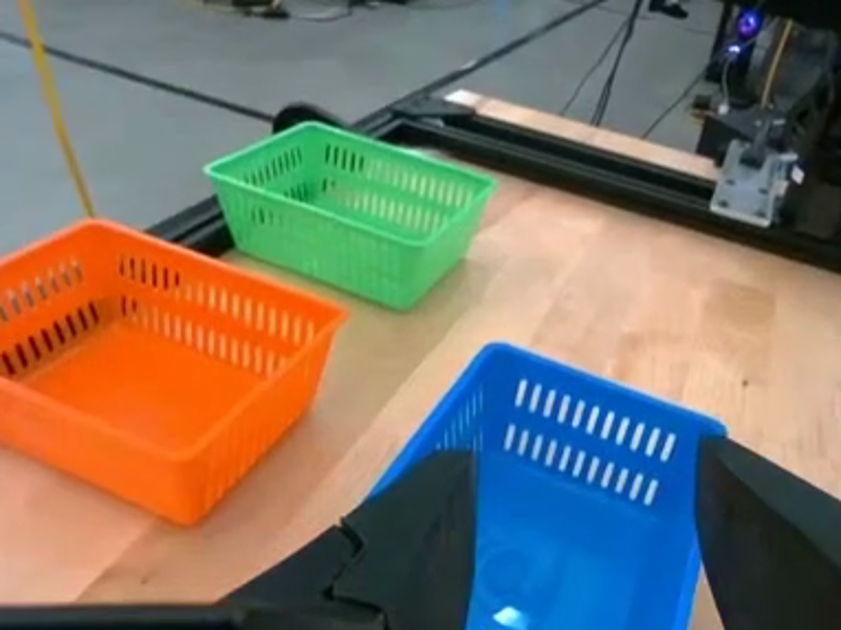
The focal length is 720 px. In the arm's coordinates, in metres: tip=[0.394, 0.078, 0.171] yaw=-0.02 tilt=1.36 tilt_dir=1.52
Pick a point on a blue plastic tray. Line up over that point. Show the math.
Blue plastic tray: at (586, 448)
Where the gripper would land: below the image
Gap right in the image ~ 0.043 m
Gap up in the image ~ 0.167 m
Image right, in the arm's axes = (cos(yaw), sin(yaw)) = (cos(-0.02), sin(-0.02)) = (1.000, -0.020)
Image up, in the arm's axes = (-sin(yaw), cos(yaw)) = (0.020, 1.000)
Move = gap right * image right + gap up * image up = 0.043 * (1.000, -0.020) + 0.167 * (0.020, 1.000) = (0.046, 0.166) m
Goal = tip + move = (0.394, 0.078) + (0.046, 0.166) = (0.440, 0.244) m
Length of the move = sqrt(0.046**2 + 0.166**2) = 0.172 m
Lined up before the move (within 0.02 m)? 0.172 >= 0.02, so no
